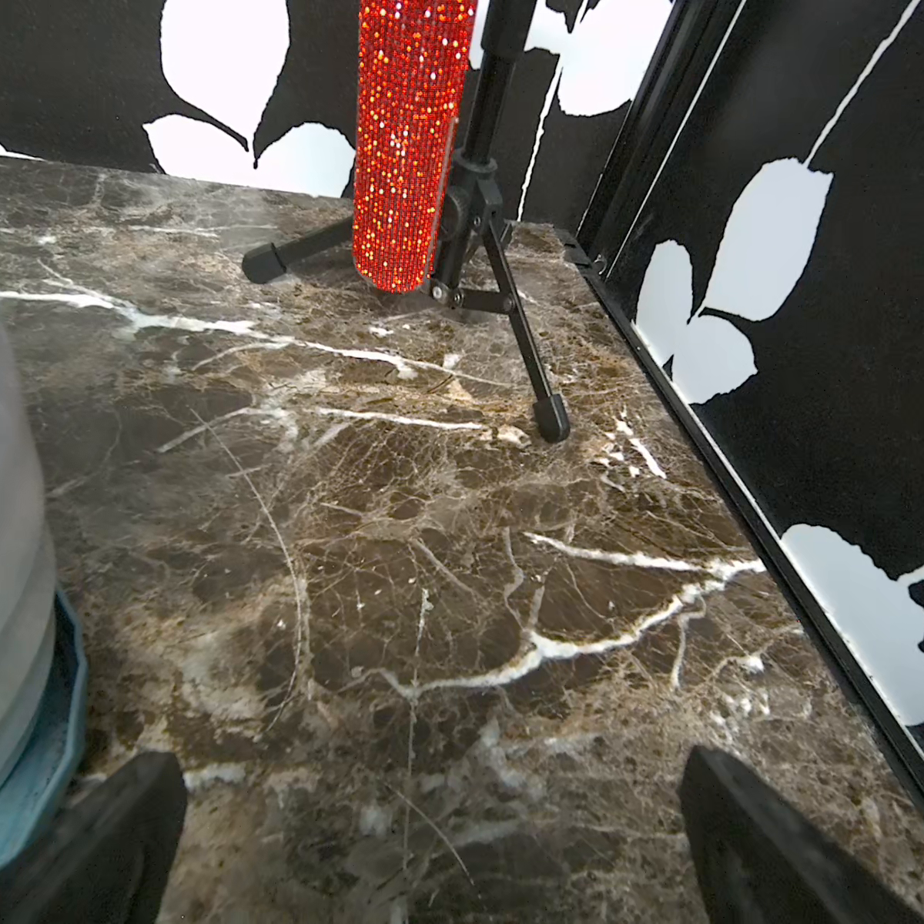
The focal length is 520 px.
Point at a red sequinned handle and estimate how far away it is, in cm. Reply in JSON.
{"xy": [414, 33], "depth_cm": 16.4}
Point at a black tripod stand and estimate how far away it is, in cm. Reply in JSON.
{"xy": [470, 200], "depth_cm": 25.1}
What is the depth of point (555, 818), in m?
0.159
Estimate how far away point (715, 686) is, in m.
0.199
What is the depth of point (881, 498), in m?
0.273
